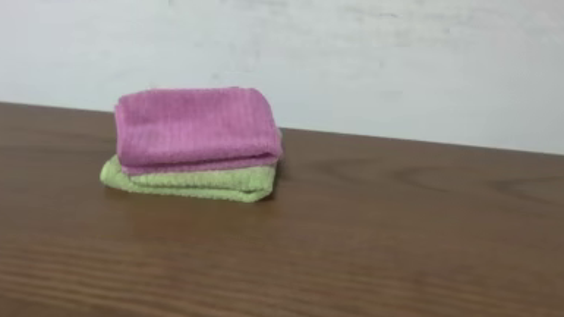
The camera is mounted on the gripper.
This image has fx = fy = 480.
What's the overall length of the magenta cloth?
Around 15.3 centimetres
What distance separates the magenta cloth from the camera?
Around 46.7 centimetres
